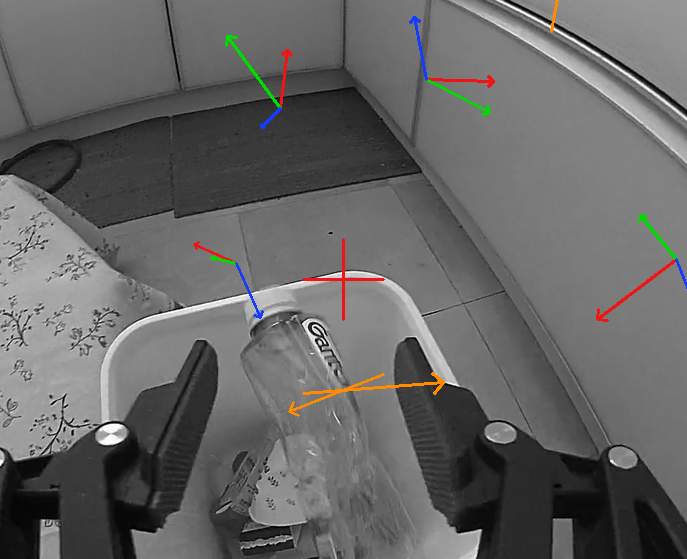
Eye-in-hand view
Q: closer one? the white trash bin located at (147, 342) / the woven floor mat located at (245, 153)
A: The white trash bin is closer to the camera.
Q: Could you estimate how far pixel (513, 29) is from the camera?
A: The depth is 404 mm.
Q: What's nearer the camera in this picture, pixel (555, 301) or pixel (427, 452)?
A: Going with pixel (427, 452).
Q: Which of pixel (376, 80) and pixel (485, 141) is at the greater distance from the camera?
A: Looks like pixel (376, 80).
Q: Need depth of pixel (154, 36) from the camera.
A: Approximately 766 mm.
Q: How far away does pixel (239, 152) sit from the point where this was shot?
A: It's roughly 867 mm from the lens.
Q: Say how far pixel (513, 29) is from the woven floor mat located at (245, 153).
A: roughly 611 mm
